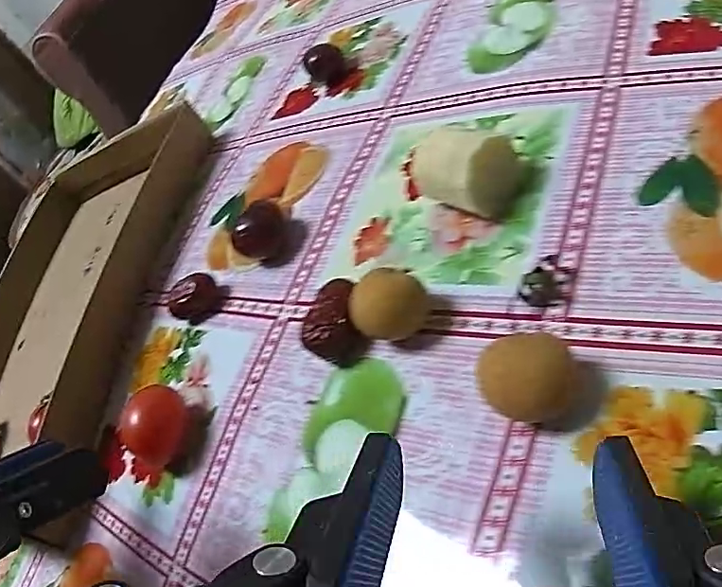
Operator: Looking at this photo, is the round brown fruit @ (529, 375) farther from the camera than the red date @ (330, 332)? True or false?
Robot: False.
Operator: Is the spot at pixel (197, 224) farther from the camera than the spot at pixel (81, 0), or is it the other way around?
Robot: The spot at pixel (81, 0).
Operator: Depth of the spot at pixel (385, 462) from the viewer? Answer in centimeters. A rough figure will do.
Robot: 11 cm.
